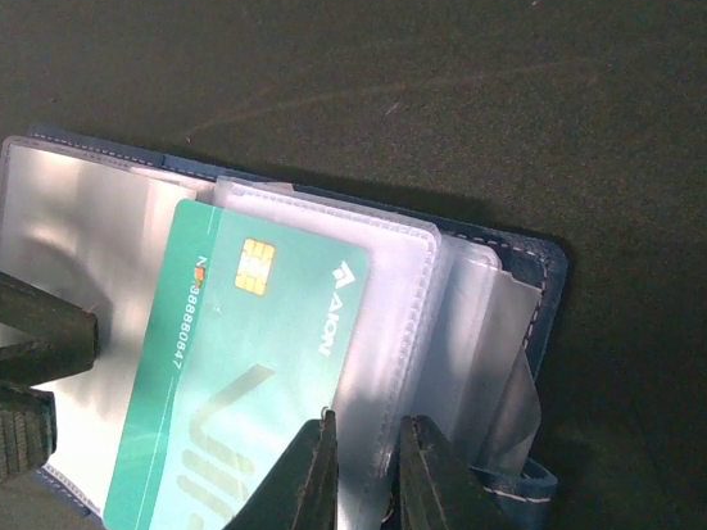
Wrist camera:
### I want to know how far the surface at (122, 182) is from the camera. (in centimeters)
~13.2 centimeters.

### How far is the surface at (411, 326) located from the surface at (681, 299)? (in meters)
~0.048 meters.

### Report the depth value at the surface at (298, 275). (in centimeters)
~10.5 centimeters.

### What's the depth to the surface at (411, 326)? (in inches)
~3.5 inches.

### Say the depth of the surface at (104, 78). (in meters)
~0.150 meters.

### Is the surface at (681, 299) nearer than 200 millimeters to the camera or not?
Yes.

